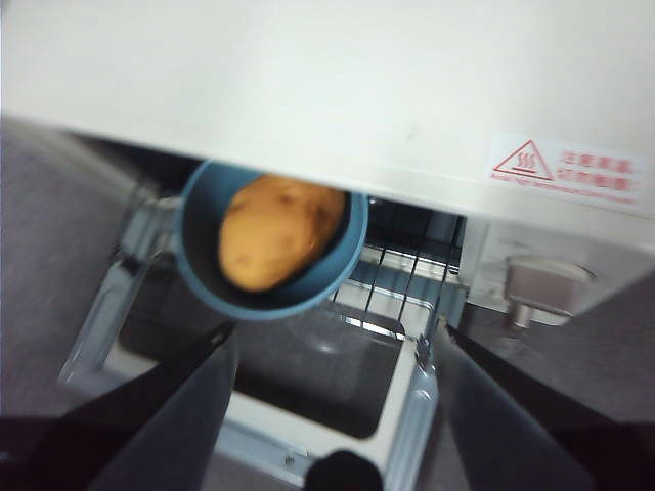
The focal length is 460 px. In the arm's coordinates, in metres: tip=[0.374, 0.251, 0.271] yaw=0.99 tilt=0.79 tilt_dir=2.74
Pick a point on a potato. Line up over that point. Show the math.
Potato: pixel (280, 220)
Spot straight below the gripper: (387, 401)
Gap right in the picture ≈ -0.044 m
Gap up in the picture ≈ 0.079 m
Picture right, in the arm's axes = (cos(yaw), sin(yaw)) = (cos(0.99), sin(0.99)) = (0.549, 0.836)
Picture up, in the arm's axes = (-sin(yaw), cos(yaw)) = (-0.836, 0.549)
Move = gap right × picture right + gap up × picture up = -0.044 × (0.549, 0.836) + 0.079 × (-0.836, 0.549) = (-0.090, 0.007) m
New position = tip + move = (0.374, 0.251) + (-0.090, 0.007) = (0.284, 0.258) m
Distance to move = √((-0.090)² + 0.007²) = 0.090 m
Already lined up (within 0.02 m)? 0.090 ≥ 0.02, so no
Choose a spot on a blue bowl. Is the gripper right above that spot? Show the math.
Blue bowl: pixel (208, 193)
Spot straight below the gripper: (387, 401)
Gap right in the picture ≈ -0.102 m
Gap up in the picture ≈ 0.115 m
Picture right, in the arm's axes = (cos(yaw), sin(yaw)) = (cos(0.99), sin(0.99)) = (0.549, 0.836)
Picture up, in the arm's axes = (-sin(yaw), cos(yaw)) = (-0.836, 0.549)
Move = gap right × picture right + gap up × picture up = -0.102 × (0.549, 0.836) + 0.115 × (-0.836, 0.549) = (-0.152, -0.022) m
New position = tip + move = (0.374, 0.251) + (-0.152, -0.022) = (0.222, 0.229) m
Distance to move = √((-0.152)² + (-0.022)²) = 0.154 m
Lined up (within 0.02 m)? 0.154 ≥ 0.02, so no
